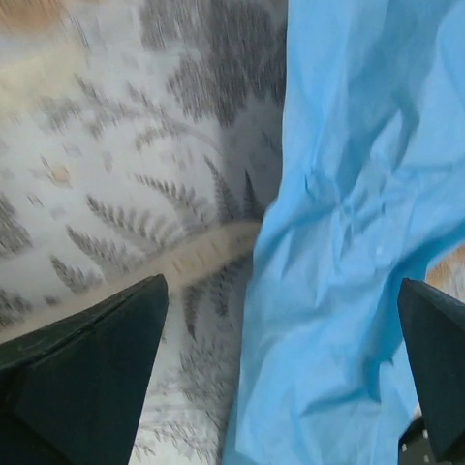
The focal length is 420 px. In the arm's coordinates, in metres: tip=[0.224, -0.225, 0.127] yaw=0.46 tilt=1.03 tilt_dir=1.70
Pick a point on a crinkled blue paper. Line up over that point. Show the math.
Crinkled blue paper: at (416, 72)
Where the gripper would land: (193, 279)
Error right in the picture ≈ 0.092 m
Error up in the picture ≈ 0.112 m
Picture right, in the arm's axes = (cos(yaw), sin(yaw)) = (cos(0.46), sin(0.46)) = (0.896, 0.444)
Picture up, in the arm's axes = (-sin(yaw), cos(yaw)) = (-0.444, 0.896)
Move = error right * picture right + error up * picture up = 0.092 * (0.896, 0.444) + 0.112 * (-0.444, 0.896) = (0.033, 0.141) m
New position = tip + move = (0.224, -0.225) + (0.033, 0.141) = (0.257, -0.084) m
Distance to move = sqrt(0.033^2 + 0.141^2) = 0.145 m
Lined up already (within 0.02 m)? 0.145 >= 0.02, so no
